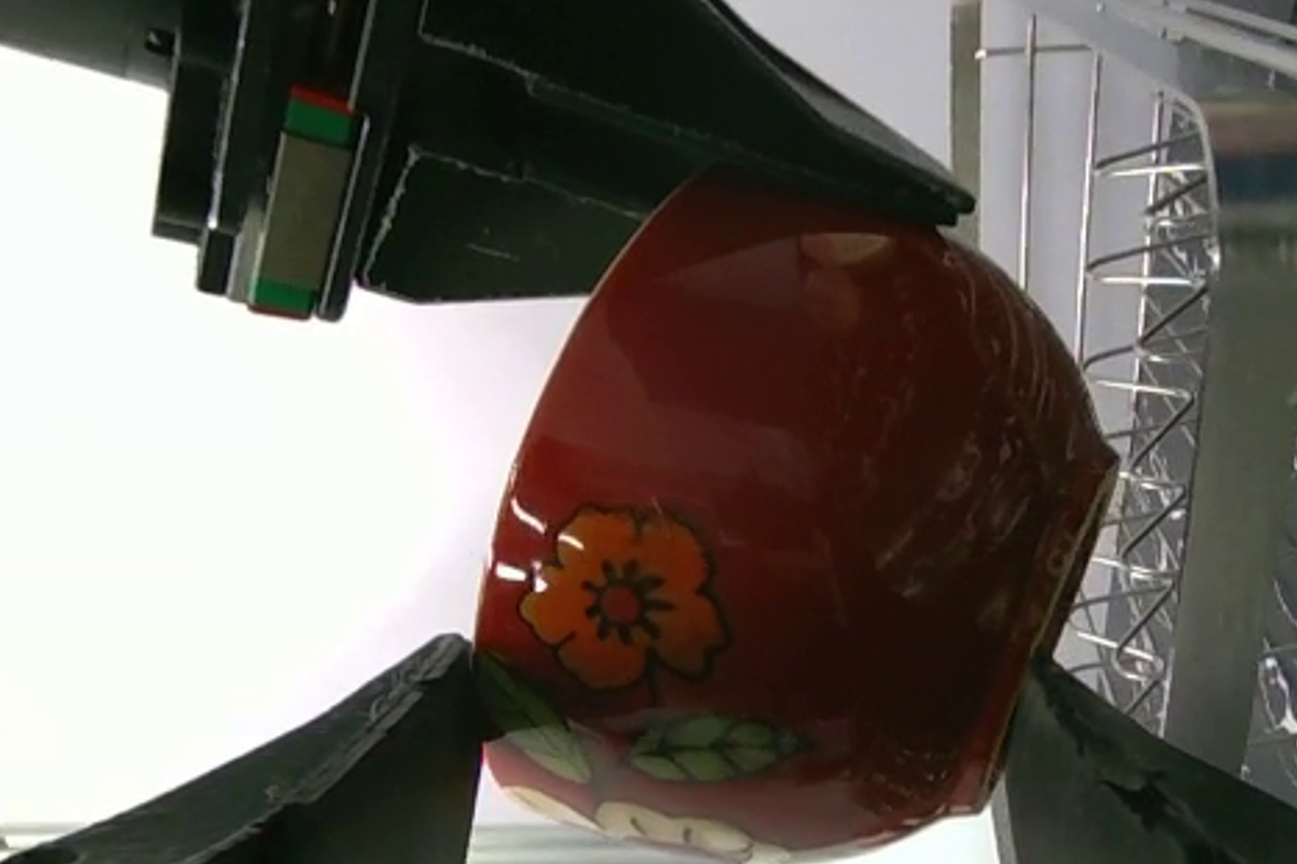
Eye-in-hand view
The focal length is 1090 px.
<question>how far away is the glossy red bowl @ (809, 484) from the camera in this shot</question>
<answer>12.0 cm.</answer>
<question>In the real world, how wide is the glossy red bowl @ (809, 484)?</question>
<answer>6.7 cm.</answer>
